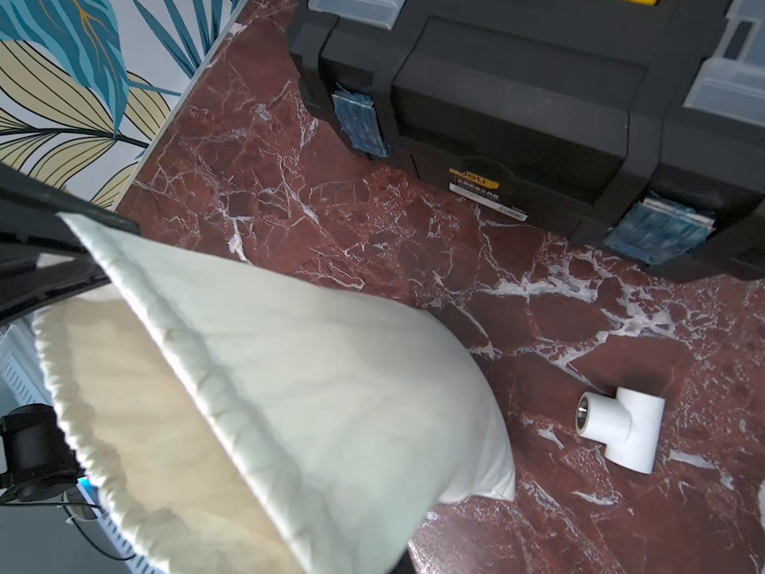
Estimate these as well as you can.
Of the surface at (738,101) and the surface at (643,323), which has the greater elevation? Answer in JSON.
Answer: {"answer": "surface at (738,101)"}
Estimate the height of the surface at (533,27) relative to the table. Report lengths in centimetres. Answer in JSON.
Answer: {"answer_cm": 18.3}
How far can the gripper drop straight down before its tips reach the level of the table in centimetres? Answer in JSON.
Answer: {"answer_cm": 31.8}
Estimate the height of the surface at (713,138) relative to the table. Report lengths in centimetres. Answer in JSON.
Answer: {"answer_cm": 18.0}
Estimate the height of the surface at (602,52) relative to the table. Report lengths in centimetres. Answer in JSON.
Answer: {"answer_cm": 18.3}
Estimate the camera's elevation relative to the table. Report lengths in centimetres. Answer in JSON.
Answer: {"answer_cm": 41.6}
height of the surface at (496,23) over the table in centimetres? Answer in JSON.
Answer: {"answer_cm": 18.3}
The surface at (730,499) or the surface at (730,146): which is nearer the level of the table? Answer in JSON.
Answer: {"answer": "surface at (730,499)"}
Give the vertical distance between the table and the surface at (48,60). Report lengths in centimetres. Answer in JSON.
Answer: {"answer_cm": 12.5}
